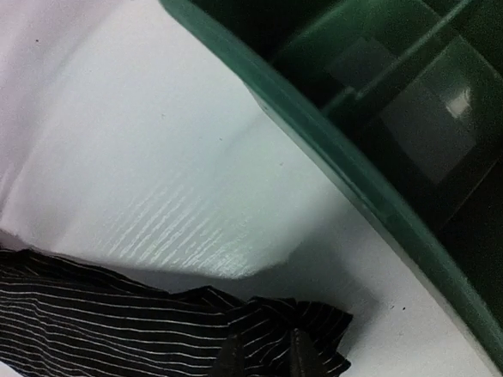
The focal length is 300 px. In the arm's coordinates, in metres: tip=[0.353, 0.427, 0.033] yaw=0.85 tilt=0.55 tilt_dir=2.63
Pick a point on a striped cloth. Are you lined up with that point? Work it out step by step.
Striped cloth: at (94, 335)
Going straight down, the gripper lands at: (273, 326)
Gap right in the image ~ -0.095 m
Gap up in the image ~ -0.017 m
Image right, in the arm's axes = (cos(yaw), sin(yaw)) = (cos(0.85), sin(0.85)) = (0.660, 0.751)
Image up, in the arm's axes = (-sin(yaw), cos(yaw)) = (-0.751, 0.660)
Move = gap right * image right + gap up * image up = -0.095 * (0.660, 0.751) + (-0.017) * (-0.751, 0.660) = (-0.050, -0.083) m
Target = tip + move = (0.353, 0.427) + (-0.050, -0.083) = (0.303, 0.344) m
Length of the move = sqrt((-0.050)**2 + (-0.083)**2) = 0.097 m
Lined up (within 0.02 m)? 0.097 >= 0.02, so no
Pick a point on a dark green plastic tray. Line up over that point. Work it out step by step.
Dark green plastic tray: at (399, 88)
Going straight down, the gripper lands at: (273, 326)
Gap right in the image ~ 0.061 m
Gap up in the image ~ 0.104 m
Image right, in the arm's axes = (cos(yaw), sin(yaw)) = (cos(0.85), sin(0.85)) = (0.660, 0.751)
Image up, in the arm's axes = (-sin(yaw), cos(yaw)) = (-0.751, 0.660)
Move = gap right * image right + gap up * image up = 0.061 * (0.660, 0.751) + 0.104 * (-0.751, 0.660) = (-0.038, 0.114) m
Target = tip + move = (0.353, 0.427) + (-0.038, 0.114) = (0.315, 0.541) m
Length of the move = sqrt((-0.038)**2 + 0.114**2) = 0.120 m
Lined up before moving (within 0.02 m)? 0.120 >= 0.02, so no
